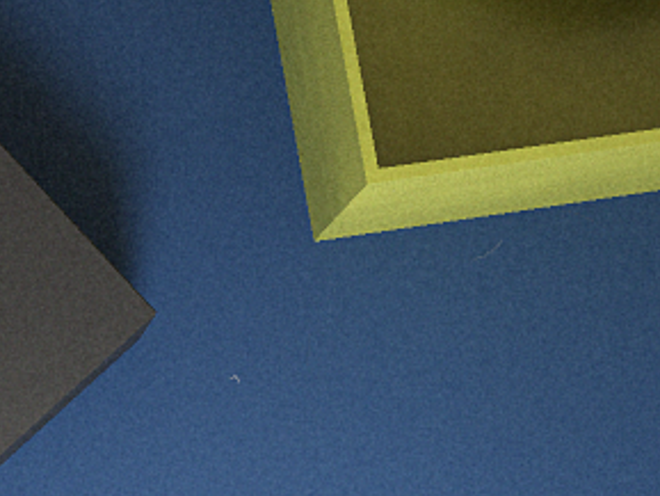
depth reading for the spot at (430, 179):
84 cm
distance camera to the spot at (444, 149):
95 cm
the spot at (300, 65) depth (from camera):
91 cm
